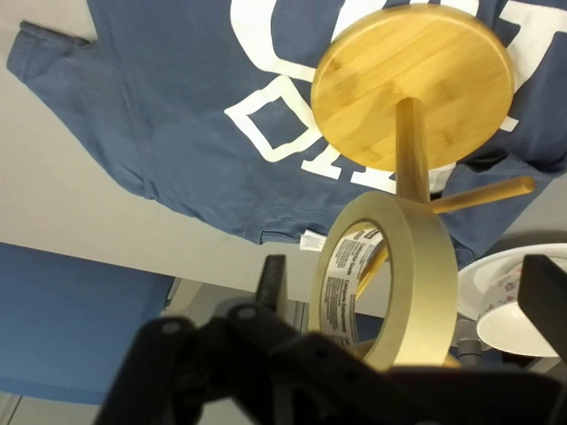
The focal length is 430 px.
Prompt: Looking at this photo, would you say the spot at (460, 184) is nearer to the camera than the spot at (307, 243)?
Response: yes

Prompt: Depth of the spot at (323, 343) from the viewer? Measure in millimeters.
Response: 95mm

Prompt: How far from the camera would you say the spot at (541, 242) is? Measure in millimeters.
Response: 485mm

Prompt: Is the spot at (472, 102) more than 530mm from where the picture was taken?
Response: no

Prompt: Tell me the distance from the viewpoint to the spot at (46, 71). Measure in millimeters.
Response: 392mm

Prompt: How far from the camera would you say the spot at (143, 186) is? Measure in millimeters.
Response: 513mm

